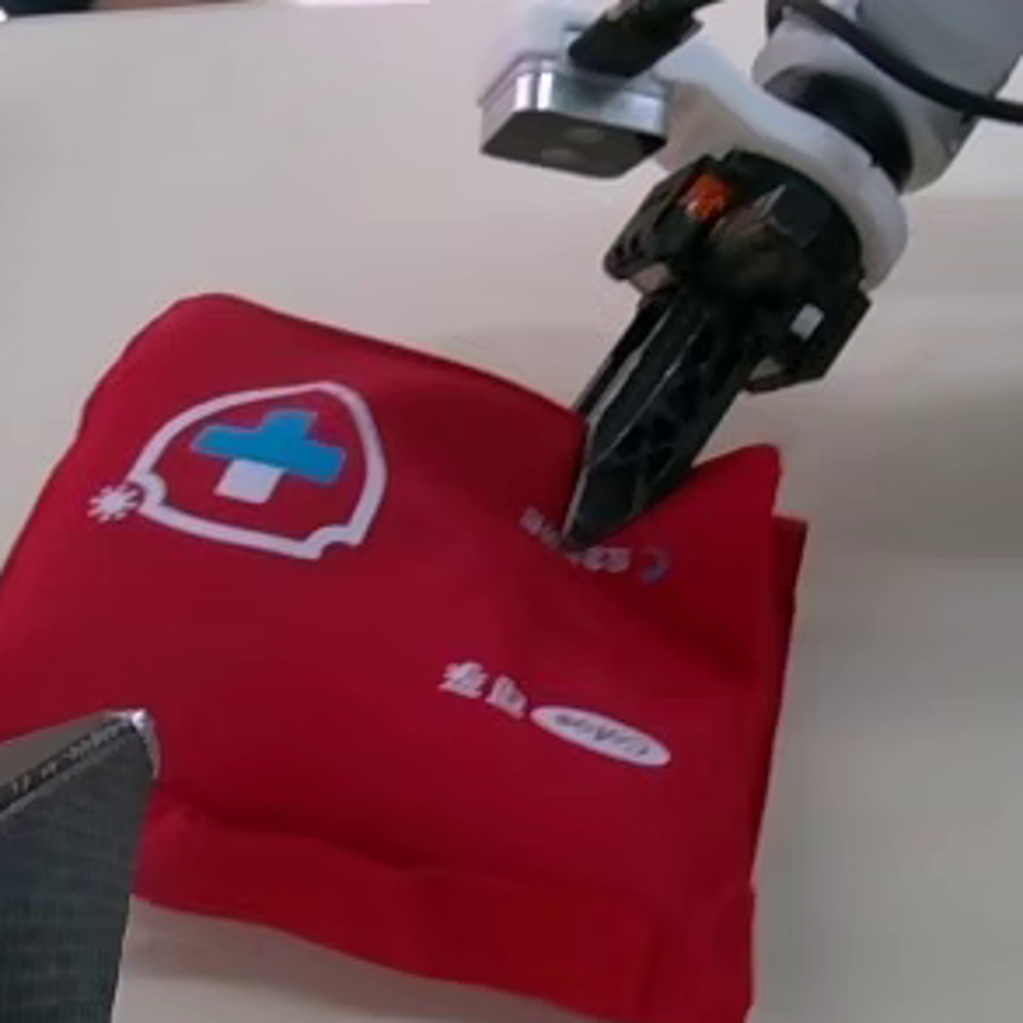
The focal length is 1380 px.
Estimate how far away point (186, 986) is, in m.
0.29
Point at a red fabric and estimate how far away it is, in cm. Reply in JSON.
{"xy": [357, 804], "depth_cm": 28.5}
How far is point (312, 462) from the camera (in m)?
0.32
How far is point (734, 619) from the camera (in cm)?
32.9
